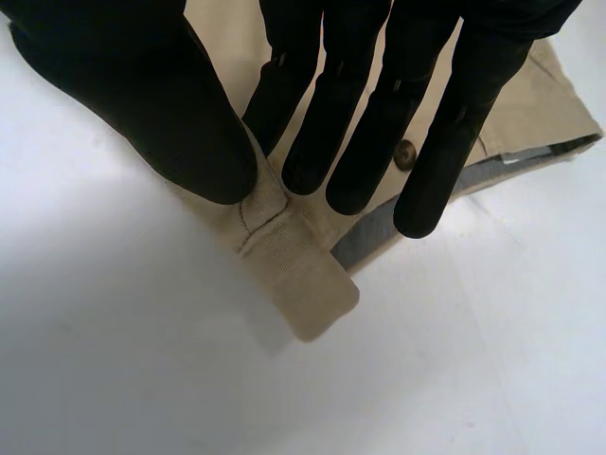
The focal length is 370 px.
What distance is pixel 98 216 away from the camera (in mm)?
177

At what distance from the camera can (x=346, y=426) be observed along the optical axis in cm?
19.4

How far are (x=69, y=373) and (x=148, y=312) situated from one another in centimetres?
4.0

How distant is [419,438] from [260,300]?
118mm

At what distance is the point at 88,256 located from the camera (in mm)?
172

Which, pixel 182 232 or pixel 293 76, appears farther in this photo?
pixel 182 232

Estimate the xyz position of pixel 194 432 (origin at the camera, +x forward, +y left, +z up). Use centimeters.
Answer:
(16.9, 4.8, -9.5)

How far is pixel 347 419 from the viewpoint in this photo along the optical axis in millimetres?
195

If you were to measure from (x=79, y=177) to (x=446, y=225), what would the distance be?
0.709ft

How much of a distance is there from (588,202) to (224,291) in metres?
0.309

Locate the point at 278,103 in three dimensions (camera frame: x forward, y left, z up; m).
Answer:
(0.134, 0.007, 0.043)

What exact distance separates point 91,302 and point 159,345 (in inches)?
1.43

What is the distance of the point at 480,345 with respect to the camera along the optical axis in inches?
9.22

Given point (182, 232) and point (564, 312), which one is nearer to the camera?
point (182, 232)

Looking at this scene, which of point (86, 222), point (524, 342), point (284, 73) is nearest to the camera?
point (284, 73)

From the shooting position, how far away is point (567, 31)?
387 mm

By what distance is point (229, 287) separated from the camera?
190mm

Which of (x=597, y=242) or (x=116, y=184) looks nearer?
(x=116, y=184)

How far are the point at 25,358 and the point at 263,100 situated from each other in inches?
5.78

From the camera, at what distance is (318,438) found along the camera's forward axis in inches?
7.36

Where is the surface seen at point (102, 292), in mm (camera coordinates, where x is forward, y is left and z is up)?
(171, 91, -31)

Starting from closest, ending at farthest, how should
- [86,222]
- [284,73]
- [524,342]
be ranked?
[284,73] → [86,222] → [524,342]

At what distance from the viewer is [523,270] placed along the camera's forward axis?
26.2cm
